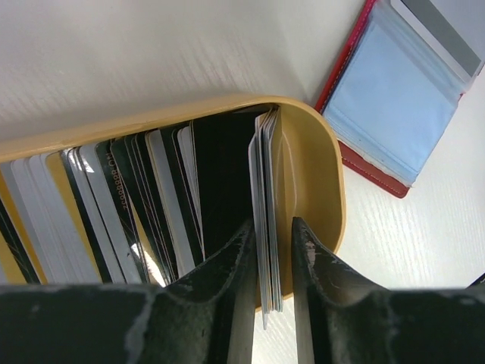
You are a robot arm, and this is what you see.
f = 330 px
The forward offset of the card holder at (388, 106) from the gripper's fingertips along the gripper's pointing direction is 8.2 centimetres.
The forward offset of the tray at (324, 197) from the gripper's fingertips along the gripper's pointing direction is 2.3 centimetres.
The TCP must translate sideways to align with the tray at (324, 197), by 2.6 centimetres right.
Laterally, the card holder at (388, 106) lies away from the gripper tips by 6.9 centimetres right.
